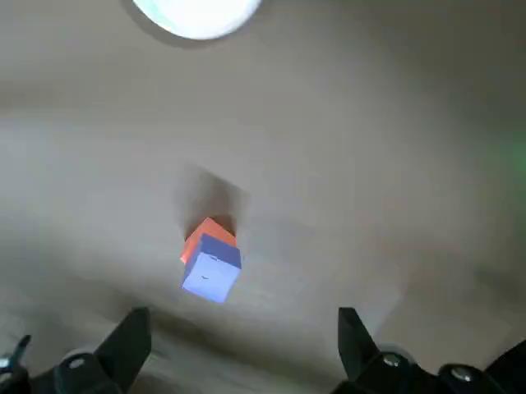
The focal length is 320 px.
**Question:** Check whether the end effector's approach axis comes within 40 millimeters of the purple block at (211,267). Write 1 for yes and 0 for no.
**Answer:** 0

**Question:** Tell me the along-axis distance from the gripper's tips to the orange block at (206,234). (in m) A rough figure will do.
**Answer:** 0.30 meters

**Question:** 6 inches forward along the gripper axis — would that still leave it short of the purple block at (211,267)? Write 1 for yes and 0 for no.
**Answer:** 1

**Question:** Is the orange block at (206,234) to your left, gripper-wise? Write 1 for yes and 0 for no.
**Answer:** 1

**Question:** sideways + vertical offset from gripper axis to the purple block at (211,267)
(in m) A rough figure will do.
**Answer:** 0.06 meters left, 0.06 meters down

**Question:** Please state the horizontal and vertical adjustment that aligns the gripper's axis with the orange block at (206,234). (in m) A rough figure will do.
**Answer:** 0.08 meters left, 0.03 meters down

